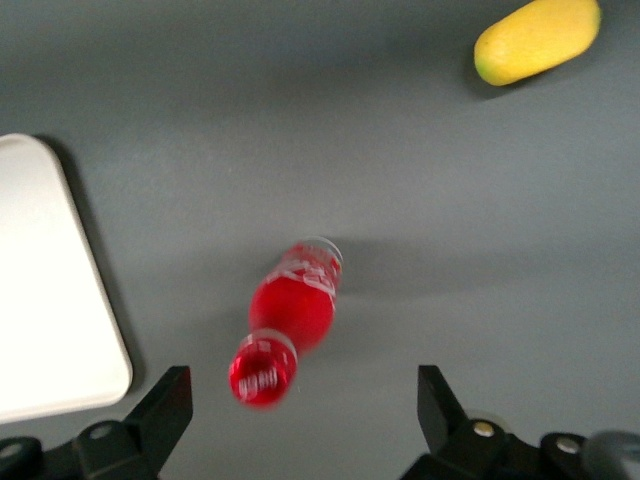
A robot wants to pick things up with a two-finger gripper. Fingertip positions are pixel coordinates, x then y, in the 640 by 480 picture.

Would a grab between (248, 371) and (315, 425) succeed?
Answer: No

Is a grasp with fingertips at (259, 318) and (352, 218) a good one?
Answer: No

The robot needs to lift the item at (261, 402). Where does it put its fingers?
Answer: [[225, 327], [318, 371]]

